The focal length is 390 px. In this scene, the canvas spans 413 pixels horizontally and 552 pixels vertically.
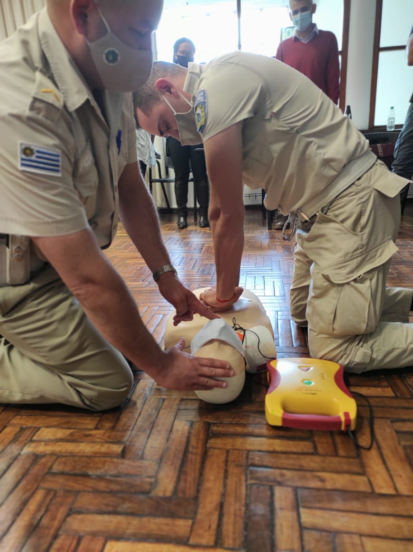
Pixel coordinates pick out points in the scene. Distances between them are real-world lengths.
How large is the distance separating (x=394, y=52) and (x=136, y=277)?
361 cm

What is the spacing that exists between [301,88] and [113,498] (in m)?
1.17

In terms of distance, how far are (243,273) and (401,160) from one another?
1.57 metres

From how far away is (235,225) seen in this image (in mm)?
1219

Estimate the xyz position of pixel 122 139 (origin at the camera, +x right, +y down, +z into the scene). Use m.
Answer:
(-0.23, -0.37, 1.06)

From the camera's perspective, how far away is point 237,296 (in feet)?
4.56

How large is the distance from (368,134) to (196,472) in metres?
3.38

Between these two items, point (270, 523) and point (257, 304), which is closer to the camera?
point (270, 523)

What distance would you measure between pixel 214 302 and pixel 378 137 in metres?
2.89

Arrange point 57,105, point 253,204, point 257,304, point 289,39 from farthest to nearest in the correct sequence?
point 253,204 → point 289,39 → point 257,304 → point 57,105

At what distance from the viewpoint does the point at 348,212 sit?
3.78ft

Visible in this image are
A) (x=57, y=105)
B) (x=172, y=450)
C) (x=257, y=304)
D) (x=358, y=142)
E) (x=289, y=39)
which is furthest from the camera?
(x=289, y=39)

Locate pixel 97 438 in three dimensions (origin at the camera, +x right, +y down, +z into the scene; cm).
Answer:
(-28, 42, 101)

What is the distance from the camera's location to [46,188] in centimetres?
73

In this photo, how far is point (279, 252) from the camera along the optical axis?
8.72ft

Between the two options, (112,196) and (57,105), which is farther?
(112,196)

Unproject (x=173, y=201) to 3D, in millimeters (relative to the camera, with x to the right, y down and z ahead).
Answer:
(-385, -867, 4523)

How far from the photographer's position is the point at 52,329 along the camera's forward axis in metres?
1.05

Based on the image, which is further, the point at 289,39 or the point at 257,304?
the point at 289,39

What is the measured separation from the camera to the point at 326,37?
9.86ft

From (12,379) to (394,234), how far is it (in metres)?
1.21

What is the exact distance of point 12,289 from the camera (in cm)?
102

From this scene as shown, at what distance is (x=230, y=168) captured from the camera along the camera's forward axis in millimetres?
1099
